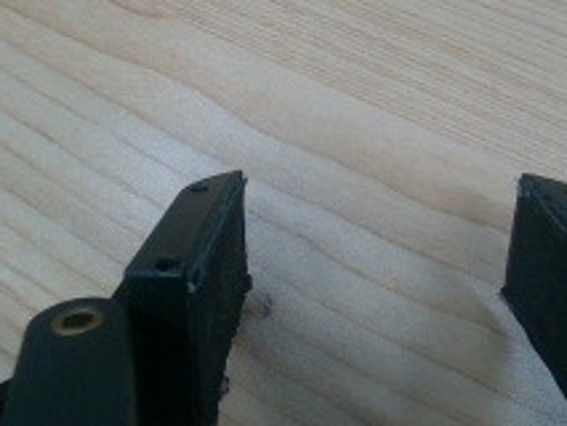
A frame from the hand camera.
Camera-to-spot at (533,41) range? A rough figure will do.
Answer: 15 centimetres.
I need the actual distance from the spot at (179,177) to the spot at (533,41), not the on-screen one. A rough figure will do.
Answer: 10 centimetres.
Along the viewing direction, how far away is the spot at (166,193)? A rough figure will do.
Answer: 12 centimetres.
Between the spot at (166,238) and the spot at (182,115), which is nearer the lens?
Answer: The spot at (166,238).
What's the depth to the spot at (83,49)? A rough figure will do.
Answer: 14 centimetres.
